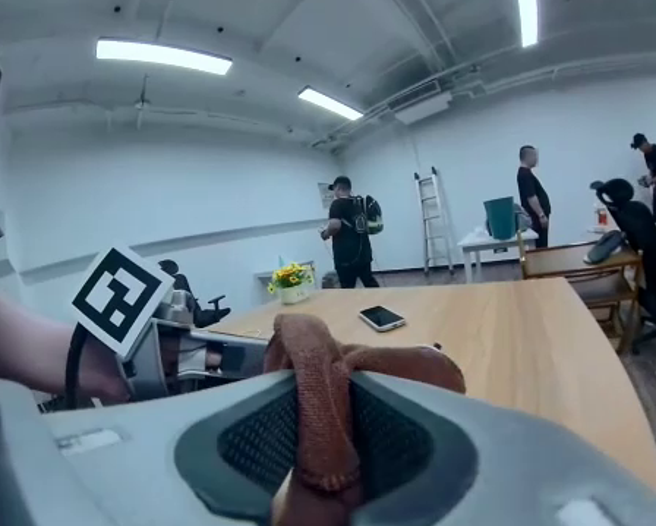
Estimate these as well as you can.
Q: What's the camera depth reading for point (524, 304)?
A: 42.4cm
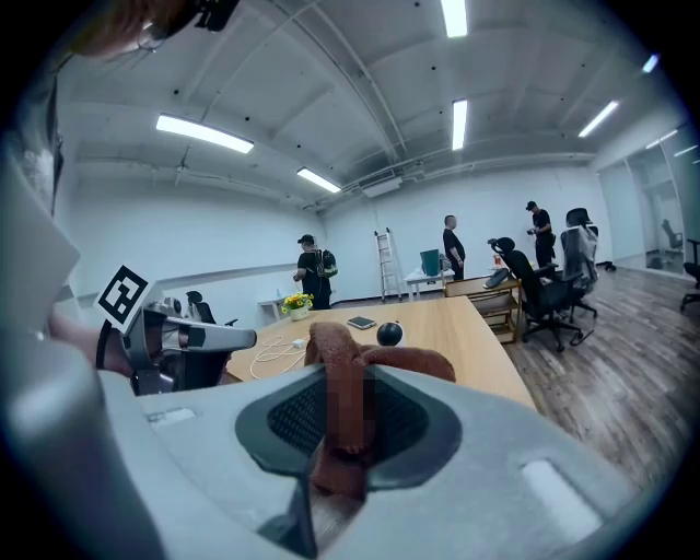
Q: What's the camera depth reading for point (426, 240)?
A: 380.8cm
